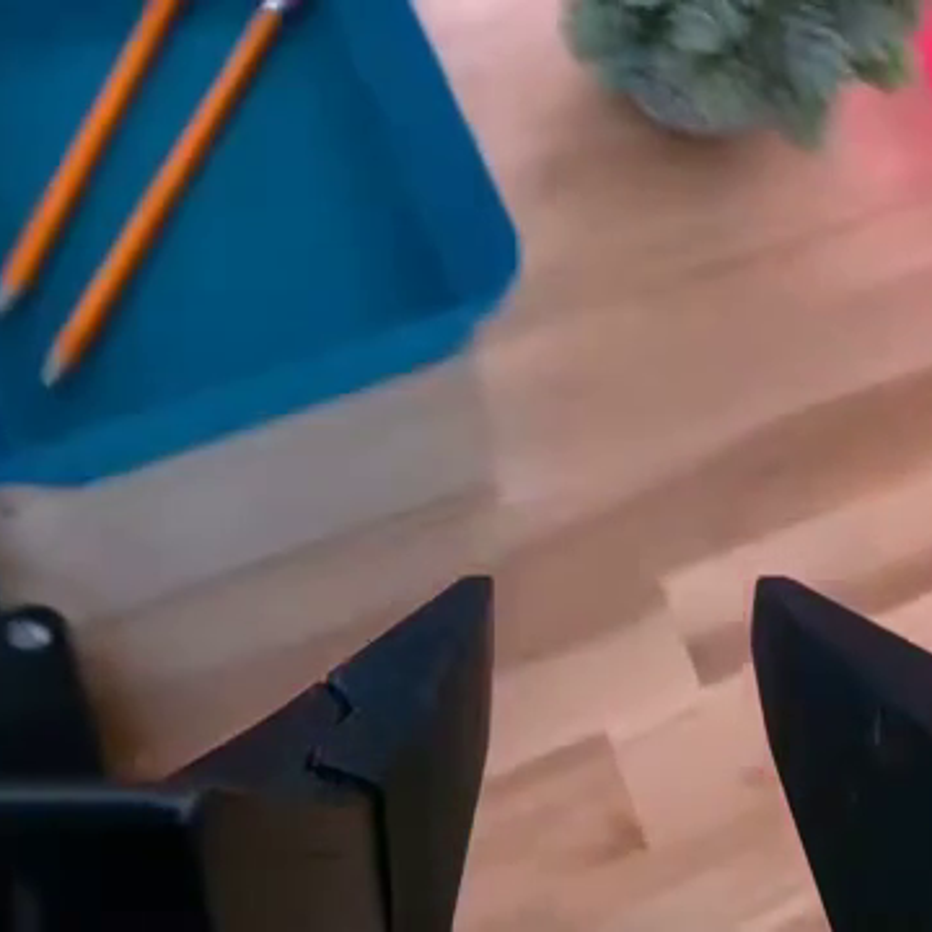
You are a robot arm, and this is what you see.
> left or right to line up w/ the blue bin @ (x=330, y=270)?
Compared with the jaws, the blue bin @ (x=330, y=270) is off to the left.
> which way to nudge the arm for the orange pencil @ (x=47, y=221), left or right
With respect to the fingers, the orange pencil @ (x=47, y=221) is located on the left.
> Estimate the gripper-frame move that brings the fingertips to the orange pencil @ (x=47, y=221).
Measured from the fingertips in the end effector's frame, the orange pencil @ (x=47, y=221) lies 7.7 in to the left, 1.5 in up and 8.5 in forward.
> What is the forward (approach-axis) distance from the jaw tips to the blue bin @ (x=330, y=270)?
The approach-axis offset between the TCP and the blue bin @ (x=330, y=270) is 9.1 in.
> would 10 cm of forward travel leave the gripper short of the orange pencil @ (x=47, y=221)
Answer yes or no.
yes
